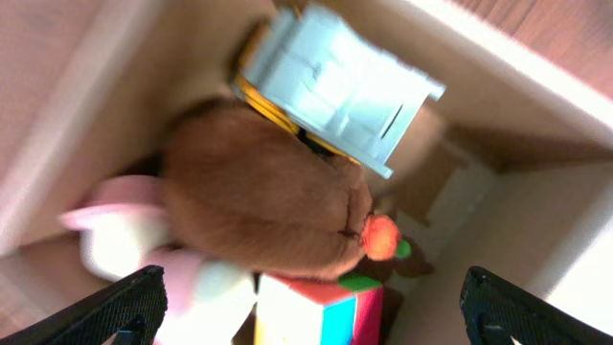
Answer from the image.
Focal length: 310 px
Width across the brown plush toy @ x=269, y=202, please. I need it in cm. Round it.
I'd say 6 cm.
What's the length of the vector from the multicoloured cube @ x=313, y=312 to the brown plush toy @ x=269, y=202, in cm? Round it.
Best guess: 6 cm.
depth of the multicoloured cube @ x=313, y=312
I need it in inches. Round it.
6 in, roughly.
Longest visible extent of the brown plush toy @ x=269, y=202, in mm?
Approximately 102 mm.
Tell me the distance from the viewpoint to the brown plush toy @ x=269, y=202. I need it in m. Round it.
It's roughly 0.14 m from the lens.
